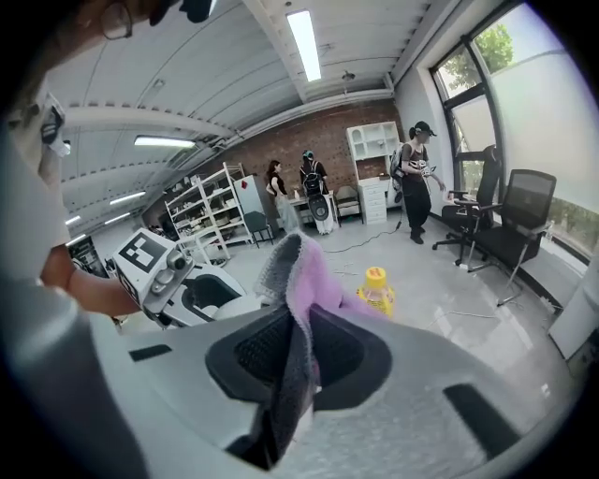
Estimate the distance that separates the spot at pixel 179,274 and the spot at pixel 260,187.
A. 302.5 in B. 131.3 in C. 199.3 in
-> B
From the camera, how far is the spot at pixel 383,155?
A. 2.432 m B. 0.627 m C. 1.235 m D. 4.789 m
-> A
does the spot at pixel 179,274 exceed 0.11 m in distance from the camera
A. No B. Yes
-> B
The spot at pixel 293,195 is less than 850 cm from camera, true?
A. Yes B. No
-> A
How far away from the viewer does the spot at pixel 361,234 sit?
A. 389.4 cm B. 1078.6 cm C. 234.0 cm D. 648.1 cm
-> C
